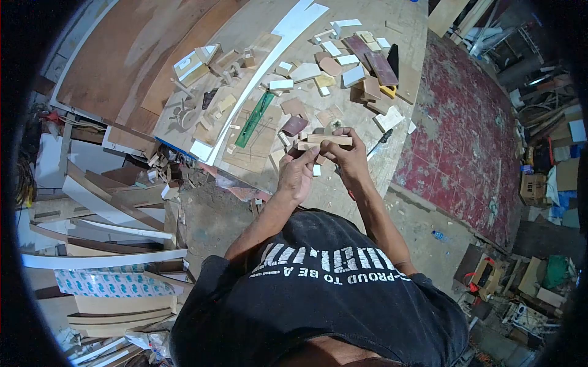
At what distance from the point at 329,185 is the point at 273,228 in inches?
15.69

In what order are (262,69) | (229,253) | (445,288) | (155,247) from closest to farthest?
(229,253) < (262,69) < (155,247) < (445,288)

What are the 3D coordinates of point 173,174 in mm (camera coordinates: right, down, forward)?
(-1158, -133, 1380)

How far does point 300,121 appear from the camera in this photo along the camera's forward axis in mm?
691

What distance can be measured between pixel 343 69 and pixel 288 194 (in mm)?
724

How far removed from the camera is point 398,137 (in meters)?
0.74

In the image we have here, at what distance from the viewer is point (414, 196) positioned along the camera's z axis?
1362 mm

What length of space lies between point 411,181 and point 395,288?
4.523 feet

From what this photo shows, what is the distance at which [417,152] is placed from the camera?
135.3cm

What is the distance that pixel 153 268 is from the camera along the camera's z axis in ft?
3.24

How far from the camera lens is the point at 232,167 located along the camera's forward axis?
71.2 cm

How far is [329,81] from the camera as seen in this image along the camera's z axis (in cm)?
70.3

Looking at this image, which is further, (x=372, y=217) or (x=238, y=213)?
(x=238, y=213)

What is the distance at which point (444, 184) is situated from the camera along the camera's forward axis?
137.6 centimetres

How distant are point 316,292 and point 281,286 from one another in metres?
0.04

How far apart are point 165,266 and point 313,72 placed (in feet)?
6.01

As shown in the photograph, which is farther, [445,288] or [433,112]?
[445,288]

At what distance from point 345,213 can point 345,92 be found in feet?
1.70

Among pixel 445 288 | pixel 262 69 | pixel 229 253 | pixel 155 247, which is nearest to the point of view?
pixel 229 253

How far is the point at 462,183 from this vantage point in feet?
4.53

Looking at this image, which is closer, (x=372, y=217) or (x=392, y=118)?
(x=372, y=217)

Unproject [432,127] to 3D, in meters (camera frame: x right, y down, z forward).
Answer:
(1.162, -0.567, 1.347)

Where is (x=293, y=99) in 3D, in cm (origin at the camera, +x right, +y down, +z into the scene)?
(-4.7, -37.6, 72.0)
